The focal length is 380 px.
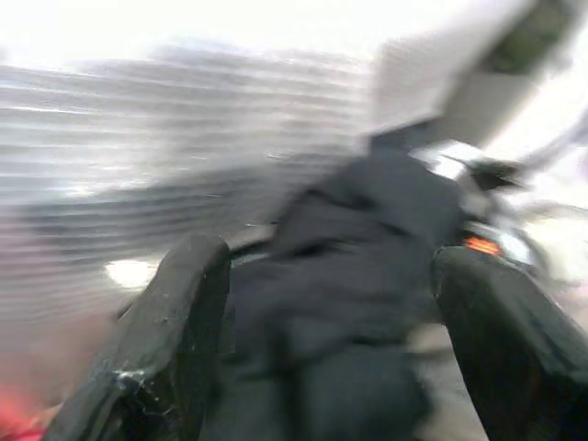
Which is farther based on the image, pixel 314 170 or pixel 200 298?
pixel 314 170

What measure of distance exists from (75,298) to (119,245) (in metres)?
0.053

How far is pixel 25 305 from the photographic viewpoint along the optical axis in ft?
0.734

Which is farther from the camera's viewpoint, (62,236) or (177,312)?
(62,236)

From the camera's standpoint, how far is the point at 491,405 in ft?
0.243

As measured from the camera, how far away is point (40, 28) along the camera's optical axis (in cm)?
13.6

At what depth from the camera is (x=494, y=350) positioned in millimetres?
72

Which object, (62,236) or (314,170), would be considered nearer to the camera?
(62,236)

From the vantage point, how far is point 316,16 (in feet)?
0.590

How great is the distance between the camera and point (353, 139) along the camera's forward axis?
0.254 m

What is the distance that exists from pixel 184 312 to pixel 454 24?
0.311 m

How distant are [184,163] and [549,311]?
0.181 metres

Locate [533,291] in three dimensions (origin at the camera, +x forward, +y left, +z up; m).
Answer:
(0.071, -0.045, -0.014)

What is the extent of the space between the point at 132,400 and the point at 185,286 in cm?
2.1

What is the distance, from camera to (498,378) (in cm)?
7.1

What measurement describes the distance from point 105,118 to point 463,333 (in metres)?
0.167

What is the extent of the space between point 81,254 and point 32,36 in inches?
4.80

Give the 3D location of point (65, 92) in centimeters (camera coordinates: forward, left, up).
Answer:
(15.4, 9.7, 5.3)

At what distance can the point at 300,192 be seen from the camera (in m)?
0.268

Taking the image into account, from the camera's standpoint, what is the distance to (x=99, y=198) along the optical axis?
0.645ft

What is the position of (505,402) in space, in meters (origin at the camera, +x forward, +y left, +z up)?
(0.069, -0.039, -0.034)

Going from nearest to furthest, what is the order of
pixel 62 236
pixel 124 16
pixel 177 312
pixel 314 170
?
pixel 177 312 → pixel 124 16 → pixel 62 236 → pixel 314 170

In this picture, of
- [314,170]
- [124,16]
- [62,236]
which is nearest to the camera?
[124,16]
